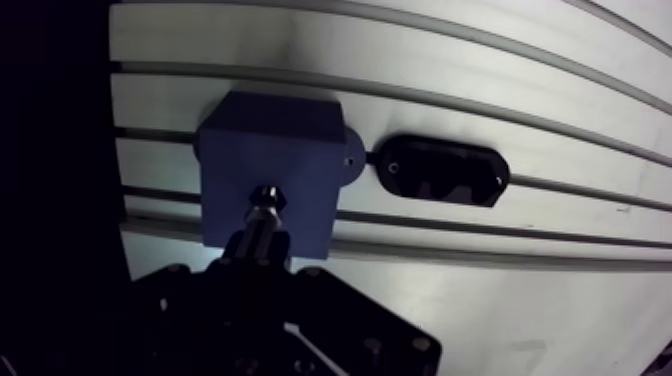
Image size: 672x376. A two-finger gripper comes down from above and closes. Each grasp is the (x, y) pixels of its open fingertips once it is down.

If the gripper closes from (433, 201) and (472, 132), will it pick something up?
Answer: Yes

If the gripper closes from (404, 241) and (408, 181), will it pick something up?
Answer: No

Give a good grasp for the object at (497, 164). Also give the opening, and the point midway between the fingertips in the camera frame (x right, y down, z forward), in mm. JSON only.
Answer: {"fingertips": [[426, 210], [445, 117]], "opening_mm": 73, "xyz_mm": [73, -22, 262]}

